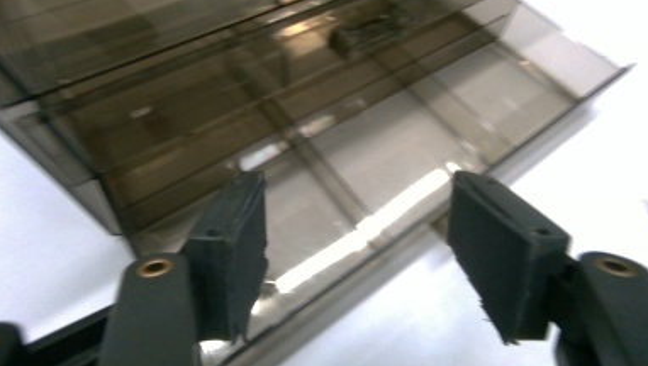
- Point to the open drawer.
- [401, 153]
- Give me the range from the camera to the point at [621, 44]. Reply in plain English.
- The camera is separated from the point at [621, 44] by 23.2 cm.
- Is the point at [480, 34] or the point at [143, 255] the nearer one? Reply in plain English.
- Measured from the camera, the closer of the point at [480, 34] and the point at [143, 255] is the point at [143, 255].
